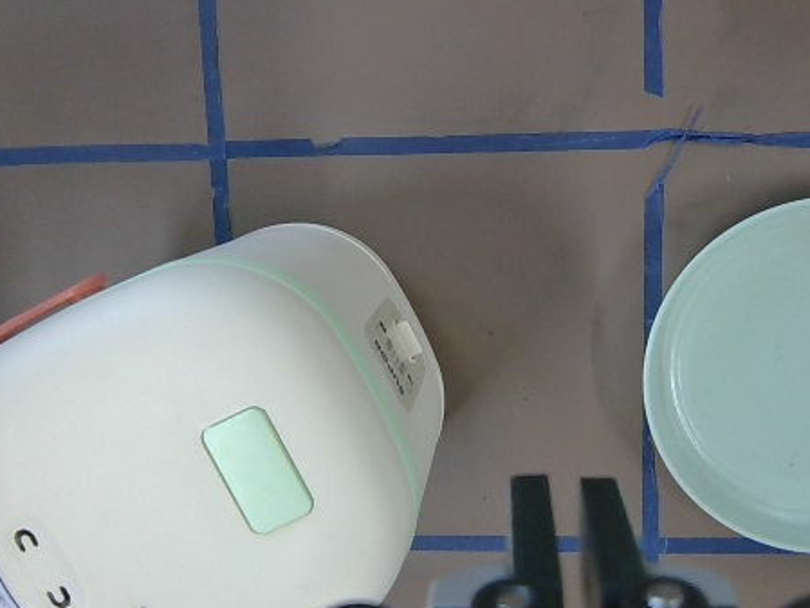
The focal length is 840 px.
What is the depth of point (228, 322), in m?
0.31
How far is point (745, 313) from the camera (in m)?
0.47
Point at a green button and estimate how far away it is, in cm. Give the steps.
Location: (246, 448)
Edges: (229, 418), (287, 524)
Size in the image = sqrt((287 - 229)^2 + (524 - 418)^2) = 121 px
Physical size ≈ 4.5 cm
Distance = focal length * physical size / size in the image = 840 * 4.5 / 121 = 31.2 cm
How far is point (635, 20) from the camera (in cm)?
45.5
